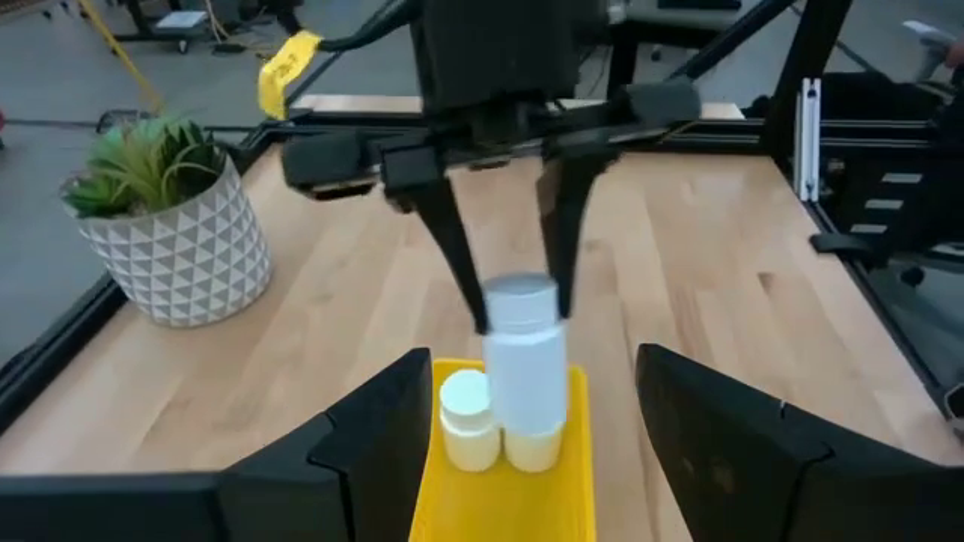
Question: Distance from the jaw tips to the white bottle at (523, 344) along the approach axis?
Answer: 9.6 centimeters

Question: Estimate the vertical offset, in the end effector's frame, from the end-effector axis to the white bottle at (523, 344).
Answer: down by 4.6 centimeters

